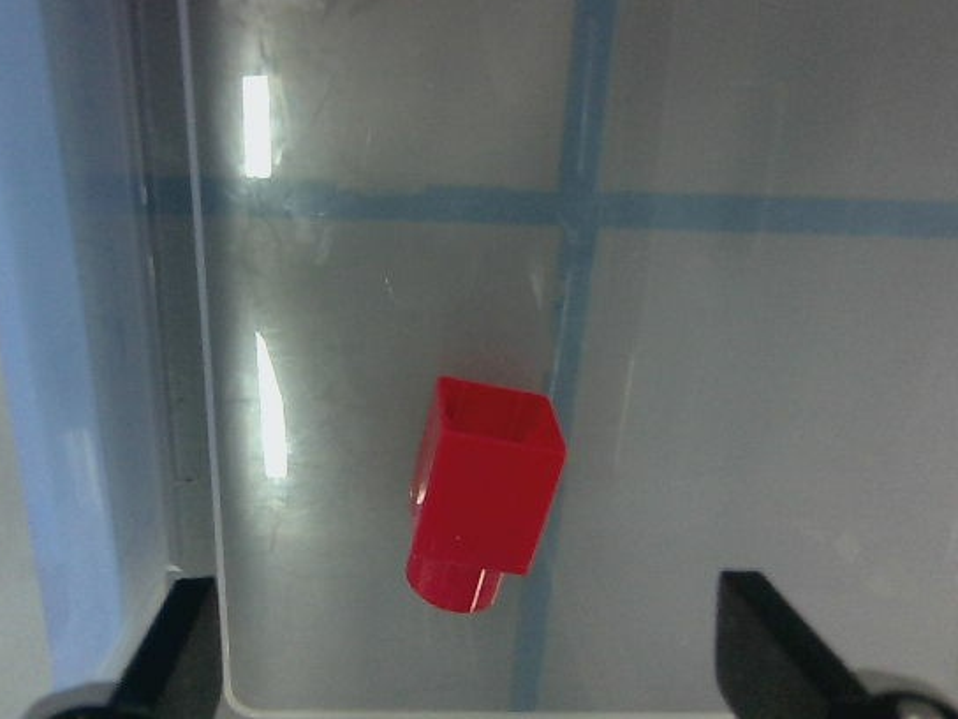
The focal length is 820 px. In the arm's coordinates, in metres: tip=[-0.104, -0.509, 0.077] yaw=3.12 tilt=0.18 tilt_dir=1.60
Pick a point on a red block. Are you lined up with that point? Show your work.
Red block: at (486, 490)
Spot straight below the gripper: (450, 494)
Gap right in the image ≈ 0.009 m
Gap up in the image ≈ 0.000 m
Image right, in the arm's axes = (cos(yaw), sin(yaw)) = (cos(3.12), sin(3.12)) = (-1.000, 0.022)
Image up, in the arm's axes = (-sin(yaw), cos(yaw)) = (-0.022, -1.000)
Move = gap right × image right + gap up × image up = 0.009 × (-1.000, 0.022) + 0.000 × (-0.022, -1.000) = (-0.009, 0.000) m
New position = tip + move = (-0.104, -0.509) + (-0.009, 0.000) = (-0.113, -0.509) m
Distance to move = √((-0.009)² + 0.000²) = 0.009 m
Lined up (within 0.02 m)? 0.009 < 0.02, so yes
